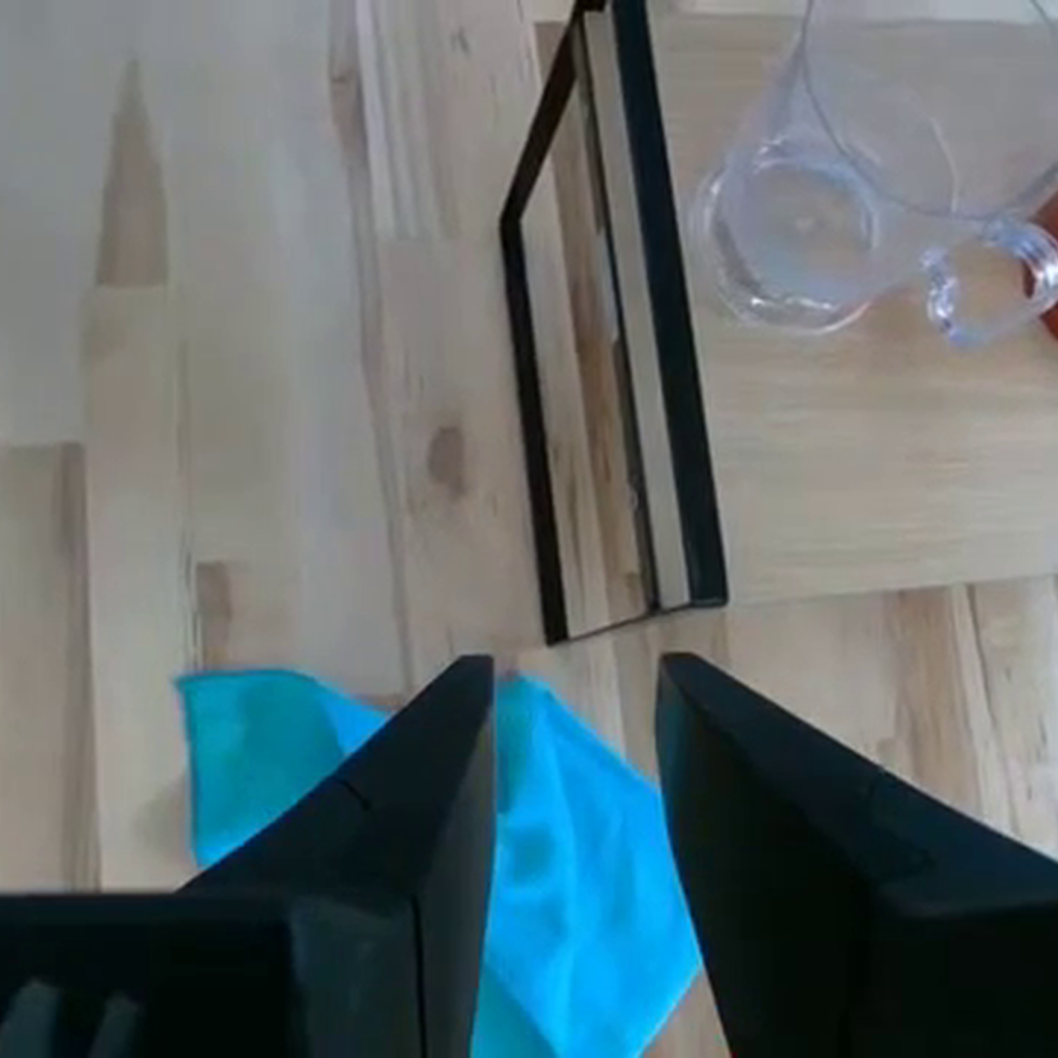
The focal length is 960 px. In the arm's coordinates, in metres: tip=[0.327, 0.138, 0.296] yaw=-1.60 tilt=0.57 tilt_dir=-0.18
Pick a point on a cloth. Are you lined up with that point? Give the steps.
Cloth: at (551, 853)
Spot straight below the gripper: (454, 720)
Error right in the image ≈ 0.039 m
Error up in the image ≈ -0.054 m
Image right, in the arm's axes = (cos(yaw), sin(yaw)) = (cos(-1.60), sin(-1.60)) = (-0.029, -1.000)
Image up, in the arm's axes = (-sin(yaw), cos(yaw)) = (1.000, -0.029)
Move = error right · image right + error up · image up = 0.039 · (-0.029, -1.000) + (-0.054) · (1.000, -0.029) = (-0.055, -0.037) m
Goal = tip + move = (0.327, 0.138) + (-0.055, -0.037) = (0.272, 0.101) m
Distance to move = √((-0.055)² + (-0.037)²) = 0.066 m
Lined up (within 0.02 m)? 0.066 ≥ 0.02, so no
